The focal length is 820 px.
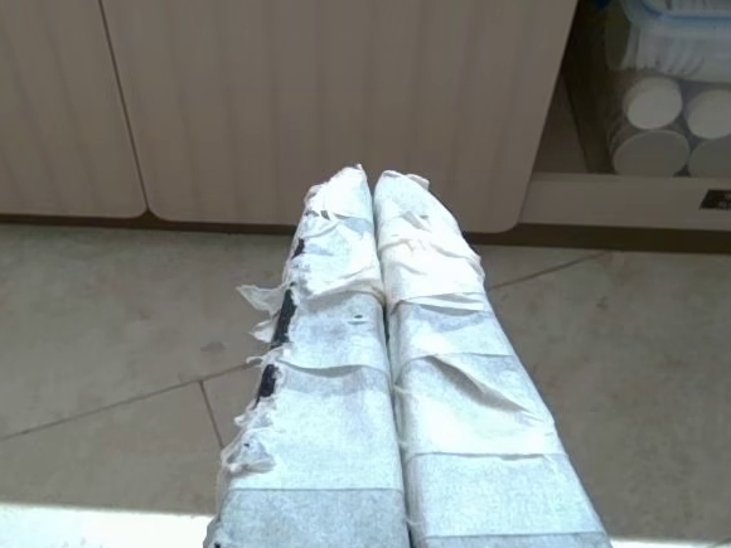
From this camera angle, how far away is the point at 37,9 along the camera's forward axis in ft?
2.346

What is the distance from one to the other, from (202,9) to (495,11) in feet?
0.845

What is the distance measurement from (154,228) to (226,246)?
9.5cm

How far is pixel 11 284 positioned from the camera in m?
0.931

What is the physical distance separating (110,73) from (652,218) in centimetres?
60.6

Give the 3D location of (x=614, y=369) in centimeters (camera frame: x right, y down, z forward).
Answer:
(26.2, 10.1, 89.7)

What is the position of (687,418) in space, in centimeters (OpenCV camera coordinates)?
(32.4, 14.6, 86.3)

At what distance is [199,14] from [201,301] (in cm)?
34.1

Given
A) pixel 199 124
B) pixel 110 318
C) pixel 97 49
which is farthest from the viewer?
pixel 110 318

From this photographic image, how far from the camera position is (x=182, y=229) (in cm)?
99.5

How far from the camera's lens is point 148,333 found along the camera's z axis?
0.904 metres

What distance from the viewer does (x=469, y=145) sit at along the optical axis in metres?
0.840

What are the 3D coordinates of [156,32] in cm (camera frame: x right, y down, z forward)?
(-19.0, -22.1, 73.3)

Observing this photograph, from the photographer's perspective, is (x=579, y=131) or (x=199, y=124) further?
(x=579, y=131)

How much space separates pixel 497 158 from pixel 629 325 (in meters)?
0.248

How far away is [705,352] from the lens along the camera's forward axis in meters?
0.916

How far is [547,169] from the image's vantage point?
95.0cm

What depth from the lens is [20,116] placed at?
81.3 cm

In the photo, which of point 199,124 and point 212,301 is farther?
point 212,301

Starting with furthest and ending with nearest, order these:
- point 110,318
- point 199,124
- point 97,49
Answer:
point 110,318 → point 199,124 → point 97,49

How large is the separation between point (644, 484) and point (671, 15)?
446 mm

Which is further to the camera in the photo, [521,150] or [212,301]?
[212,301]

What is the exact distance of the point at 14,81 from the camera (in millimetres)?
778
